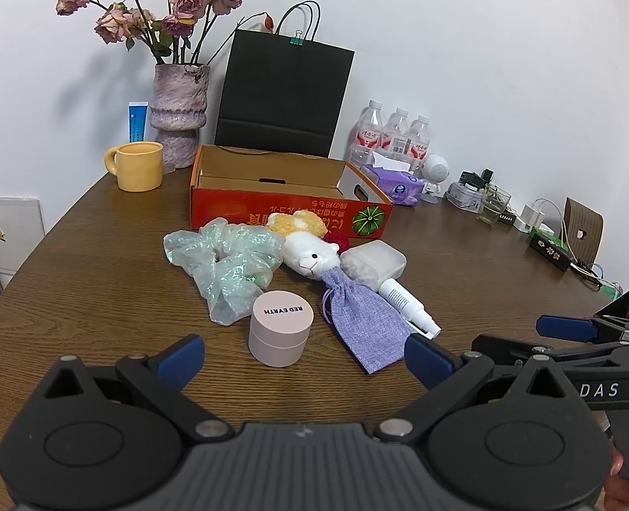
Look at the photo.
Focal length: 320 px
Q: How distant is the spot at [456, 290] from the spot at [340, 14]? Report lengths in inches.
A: Close to 26.8 in.
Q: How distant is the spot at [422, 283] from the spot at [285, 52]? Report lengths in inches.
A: Close to 20.6 in.
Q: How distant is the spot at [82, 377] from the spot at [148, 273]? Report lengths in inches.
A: Close to 12.5 in.
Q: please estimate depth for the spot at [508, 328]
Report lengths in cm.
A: Approximately 42.5 cm.
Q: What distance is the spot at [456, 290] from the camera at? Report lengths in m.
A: Approximately 0.482 m.
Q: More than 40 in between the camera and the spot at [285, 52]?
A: nope
